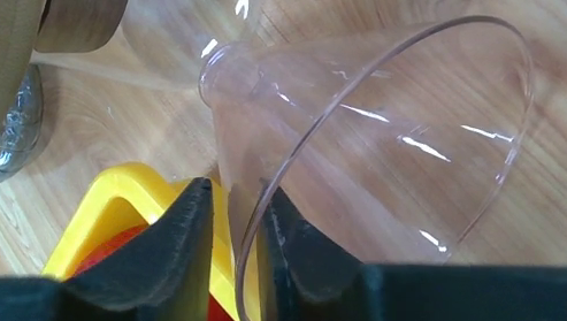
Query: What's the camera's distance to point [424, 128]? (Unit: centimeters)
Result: 19.3cm
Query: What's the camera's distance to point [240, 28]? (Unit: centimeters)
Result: 21.8cm
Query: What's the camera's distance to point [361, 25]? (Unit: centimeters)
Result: 19.7cm
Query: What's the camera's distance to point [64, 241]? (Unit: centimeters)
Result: 20.2cm
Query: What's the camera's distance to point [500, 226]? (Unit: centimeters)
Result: 19.0cm
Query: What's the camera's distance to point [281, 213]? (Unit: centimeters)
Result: 11.2cm
